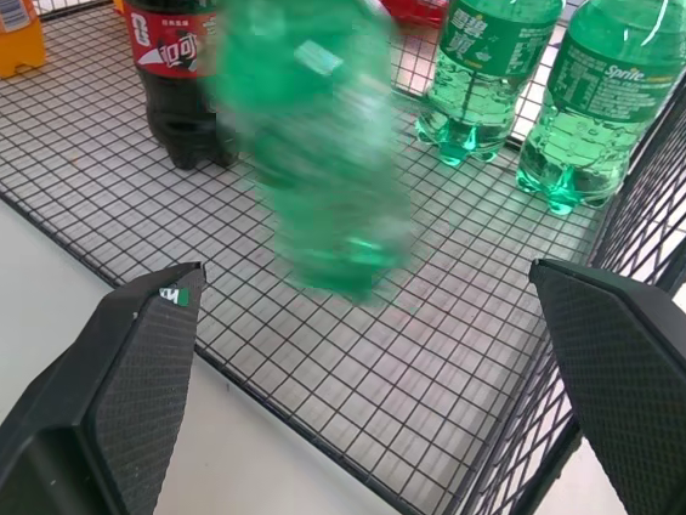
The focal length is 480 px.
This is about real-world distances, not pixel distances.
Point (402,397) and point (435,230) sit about 11.3cm from each other.
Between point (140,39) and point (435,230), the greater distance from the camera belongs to point (435,230).
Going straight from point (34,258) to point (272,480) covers 17.0cm.
